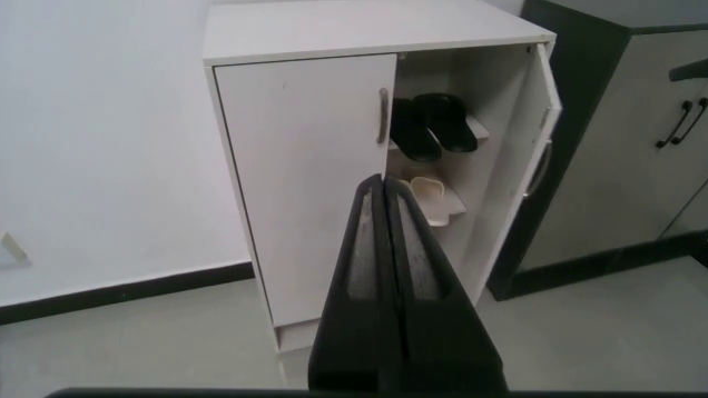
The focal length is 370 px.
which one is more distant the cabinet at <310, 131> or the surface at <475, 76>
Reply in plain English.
The surface at <475, 76>.
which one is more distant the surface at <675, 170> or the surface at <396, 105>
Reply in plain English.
The surface at <675, 170>.
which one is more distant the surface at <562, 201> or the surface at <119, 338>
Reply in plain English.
The surface at <119, 338>.
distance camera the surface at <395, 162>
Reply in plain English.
The camera is 95.0 cm from the surface at <395, 162>.
